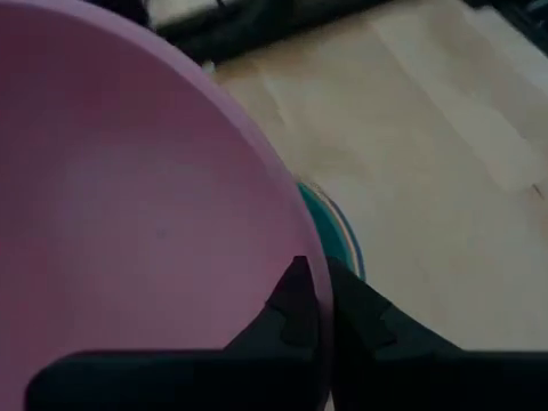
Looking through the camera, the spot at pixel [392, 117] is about 32.9 centimeters away.
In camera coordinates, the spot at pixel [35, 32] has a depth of 9.4 centimeters.
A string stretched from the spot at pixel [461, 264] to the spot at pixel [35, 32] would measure 26.5 centimeters.
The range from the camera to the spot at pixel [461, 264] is 25.6 centimeters.
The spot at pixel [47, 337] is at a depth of 13.4 centimeters.
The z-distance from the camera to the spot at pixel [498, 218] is 26.6 centimeters.
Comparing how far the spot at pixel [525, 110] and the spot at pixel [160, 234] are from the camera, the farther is the spot at pixel [525, 110].
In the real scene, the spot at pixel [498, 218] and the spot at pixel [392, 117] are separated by 12.4 centimeters, point to point.
